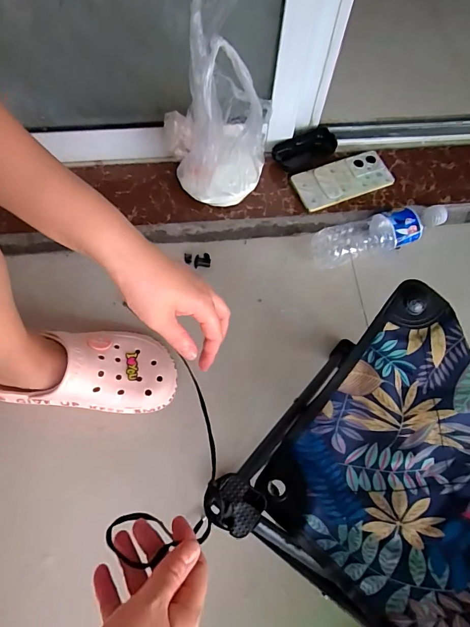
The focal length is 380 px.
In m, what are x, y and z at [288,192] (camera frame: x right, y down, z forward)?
(0.088, -0.201, 0.622)

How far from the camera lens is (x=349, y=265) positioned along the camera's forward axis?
58.7 cm

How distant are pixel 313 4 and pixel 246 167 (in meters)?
0.21

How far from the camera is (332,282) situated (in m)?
0.58

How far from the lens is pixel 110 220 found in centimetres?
30.4

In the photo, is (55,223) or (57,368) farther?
(57,368)

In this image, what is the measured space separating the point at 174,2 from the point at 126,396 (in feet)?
1.54

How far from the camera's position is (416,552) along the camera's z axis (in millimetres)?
331

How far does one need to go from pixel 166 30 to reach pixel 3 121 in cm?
28.0

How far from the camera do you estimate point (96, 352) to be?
488 millimetres

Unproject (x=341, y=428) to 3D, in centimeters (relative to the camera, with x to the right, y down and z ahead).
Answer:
(10.5, 11.3, 37.2)

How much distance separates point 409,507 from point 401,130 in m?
0.62

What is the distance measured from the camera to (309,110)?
0.60 m

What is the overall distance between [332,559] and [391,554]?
0.06m

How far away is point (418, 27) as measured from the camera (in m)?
1.37

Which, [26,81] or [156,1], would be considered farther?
[26,81]

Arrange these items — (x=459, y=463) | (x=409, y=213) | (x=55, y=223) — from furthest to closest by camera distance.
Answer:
1. (x=409, y=213)
2. (x=459, y=463)
3. (x=55, y=223)

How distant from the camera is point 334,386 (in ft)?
1.24

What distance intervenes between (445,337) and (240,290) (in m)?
0.30

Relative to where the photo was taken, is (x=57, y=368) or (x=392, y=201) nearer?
(x=57, y=368)

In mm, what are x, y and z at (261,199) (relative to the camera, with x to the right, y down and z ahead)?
(43, -186, 618)

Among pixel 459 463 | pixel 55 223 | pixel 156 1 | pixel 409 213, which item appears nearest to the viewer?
pixel 55 223

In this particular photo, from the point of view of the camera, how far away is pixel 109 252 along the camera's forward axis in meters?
0.30
